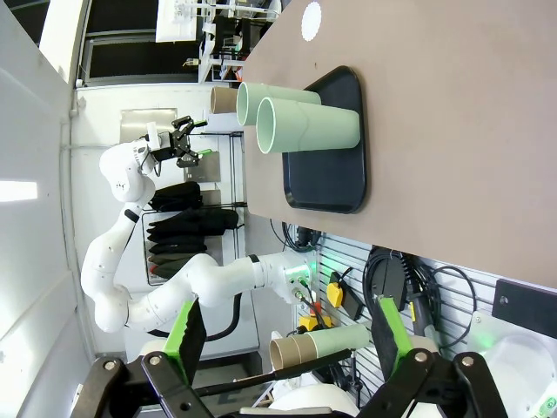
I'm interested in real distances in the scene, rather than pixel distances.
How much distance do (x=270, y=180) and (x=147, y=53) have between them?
409.8cm

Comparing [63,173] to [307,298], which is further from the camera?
[63,173]

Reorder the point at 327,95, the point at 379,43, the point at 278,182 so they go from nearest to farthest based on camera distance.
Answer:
the point at 379,43
the point at 327,95
the point at 278,182

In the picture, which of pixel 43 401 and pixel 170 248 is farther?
pixel 170 248

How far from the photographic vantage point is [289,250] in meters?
1.085

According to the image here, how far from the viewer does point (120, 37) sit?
3626 millimetres

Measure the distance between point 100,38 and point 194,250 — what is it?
11.165 feet

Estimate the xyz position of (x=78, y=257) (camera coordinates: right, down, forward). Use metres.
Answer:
(-2.698, 0.530, 3.590)

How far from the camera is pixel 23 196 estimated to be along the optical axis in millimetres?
2258

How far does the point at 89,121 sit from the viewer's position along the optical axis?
11.487 feet

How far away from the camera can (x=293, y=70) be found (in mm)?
719

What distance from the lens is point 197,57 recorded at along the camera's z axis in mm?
4001

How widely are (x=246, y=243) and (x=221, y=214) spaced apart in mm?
667

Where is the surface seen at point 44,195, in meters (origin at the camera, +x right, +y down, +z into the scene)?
(-2.583, -0.243, 2.762)

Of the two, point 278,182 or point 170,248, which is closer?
point 278,182

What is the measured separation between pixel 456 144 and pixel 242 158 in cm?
418.5

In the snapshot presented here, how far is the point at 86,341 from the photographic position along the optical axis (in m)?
3.512

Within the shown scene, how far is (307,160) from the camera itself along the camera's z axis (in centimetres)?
69.3

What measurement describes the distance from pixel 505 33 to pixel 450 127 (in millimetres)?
137

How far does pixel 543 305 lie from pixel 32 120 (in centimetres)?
364.3

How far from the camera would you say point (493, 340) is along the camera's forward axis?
1.306 ft

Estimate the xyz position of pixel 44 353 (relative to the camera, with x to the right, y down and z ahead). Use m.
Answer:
(-2.239, 1.285, 2.181)

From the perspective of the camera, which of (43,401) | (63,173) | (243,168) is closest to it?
(43,401)
